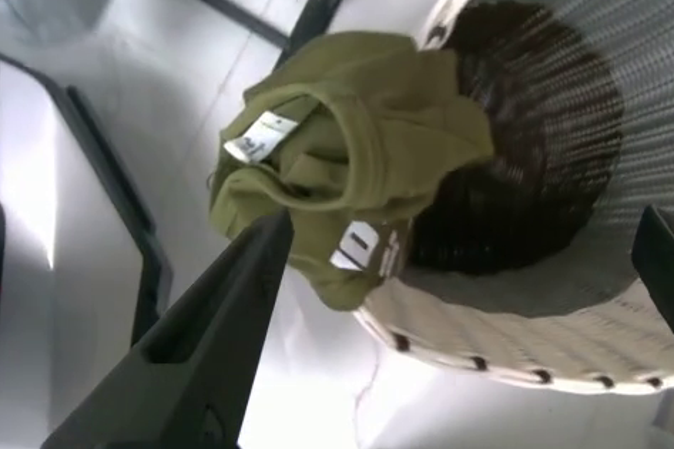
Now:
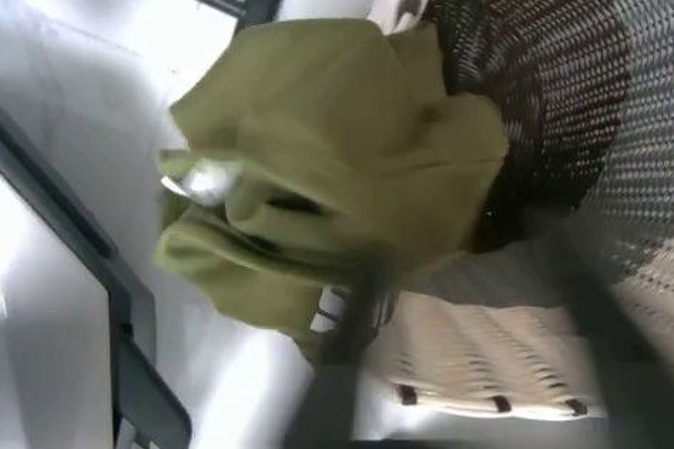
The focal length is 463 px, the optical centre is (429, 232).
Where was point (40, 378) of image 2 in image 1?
[72, 329]
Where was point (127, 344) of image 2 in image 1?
[150, 310]
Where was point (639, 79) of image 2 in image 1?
[630, 138]
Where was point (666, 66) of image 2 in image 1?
[652, 128]
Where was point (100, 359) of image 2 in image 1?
[125, 321]
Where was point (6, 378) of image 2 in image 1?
[44, 324]
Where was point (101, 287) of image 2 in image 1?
[139, 252]
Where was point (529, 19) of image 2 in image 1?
[537, 79]
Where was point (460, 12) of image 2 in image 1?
[477, 67]
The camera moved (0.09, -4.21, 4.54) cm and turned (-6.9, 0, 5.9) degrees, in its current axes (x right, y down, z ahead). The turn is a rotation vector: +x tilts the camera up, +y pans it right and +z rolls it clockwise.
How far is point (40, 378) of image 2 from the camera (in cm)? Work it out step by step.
Match in image 1: (72, 329)
Lens distortion: small
With the camera's turn undone = (72, 329) rotated by (6.9, 0, -5.9) degrees = (89, 307)
Parallax in y = 307 - 378 = -71 px
Pixels from centre = 307 - 232 = 75 px
Depth = (focal length * move down - pixels from centre * move ahead) / parallax = (463 * (-4.21) - 75 * 4.54) / (-71) = (-1949.23 - 340.5) / (-71) = -2289.73 / (-71) = 32.2 cm
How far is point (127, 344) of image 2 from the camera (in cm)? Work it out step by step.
Match in image 1: (150, 310)
Lens distortion: small
With the camera's turn undone = (150, 310) rotated by (6.9, 0, -5.9) degrees = (161, 281)
Parallax in y = 281 - 344 = -63 px
Pixels from centre = 281 - 232 = 49 px
Depth = (focal length * move down - pixels from centre * move ahead) / parallax = (463 * (-4.21) - 49 * 4.54) / (-63) = (-1949.23 - 222.46) / (-63) = -2171.69 / (-63) = 34.5 cm
